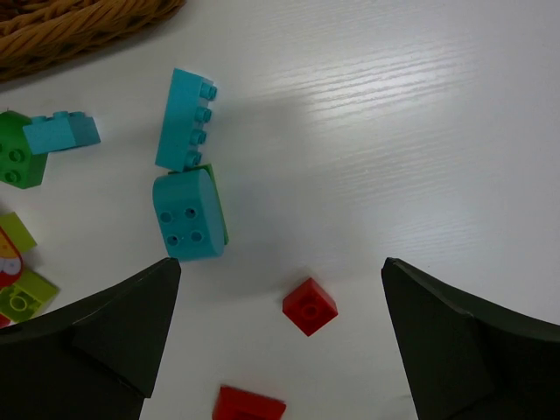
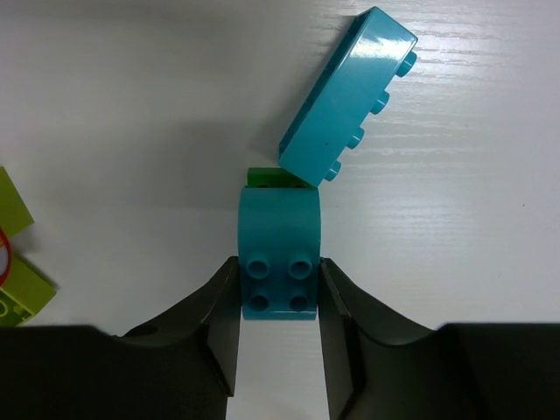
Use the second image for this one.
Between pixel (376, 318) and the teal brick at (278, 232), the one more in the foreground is pixel (376, 318).
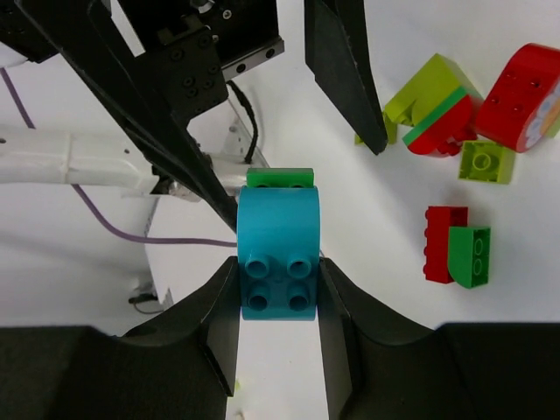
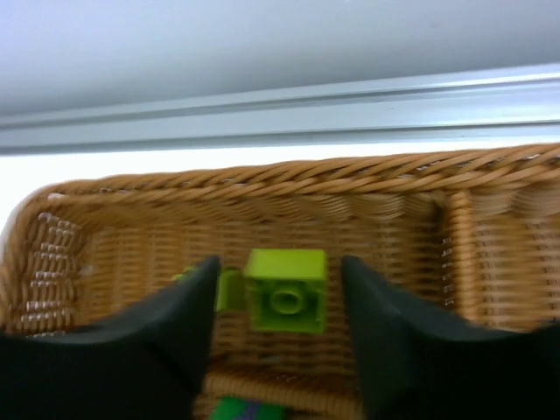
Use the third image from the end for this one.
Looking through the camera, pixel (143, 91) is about 6 inches away.
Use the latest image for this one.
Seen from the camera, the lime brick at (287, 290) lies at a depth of 6 inches.
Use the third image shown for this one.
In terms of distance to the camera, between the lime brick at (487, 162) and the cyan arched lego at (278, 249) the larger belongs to the lime brick.
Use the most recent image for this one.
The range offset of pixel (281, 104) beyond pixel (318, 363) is 3 inches.
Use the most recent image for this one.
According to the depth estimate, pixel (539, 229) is 7 inches from the camera.
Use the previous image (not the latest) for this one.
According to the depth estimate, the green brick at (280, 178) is 6 inches from the camera.
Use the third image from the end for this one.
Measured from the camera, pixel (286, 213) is 5 inches away.
